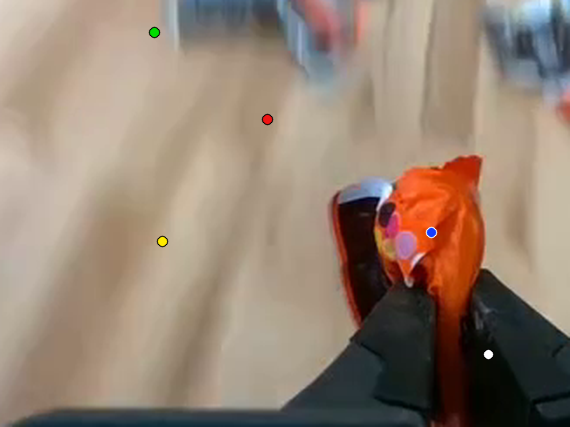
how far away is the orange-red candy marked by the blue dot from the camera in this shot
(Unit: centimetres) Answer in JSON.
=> {"answer_cm": 9.6}
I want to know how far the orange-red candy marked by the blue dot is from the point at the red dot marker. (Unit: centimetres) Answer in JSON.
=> {"answer_cm": 29.8}
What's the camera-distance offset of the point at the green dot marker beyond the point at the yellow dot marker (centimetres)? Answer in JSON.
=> {"answer_cm": 7.2}
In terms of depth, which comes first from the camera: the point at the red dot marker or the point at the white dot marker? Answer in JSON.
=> {"answer": "point at the white dot marker"}
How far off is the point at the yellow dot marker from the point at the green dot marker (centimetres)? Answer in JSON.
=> {"answer_cm": 16.0}
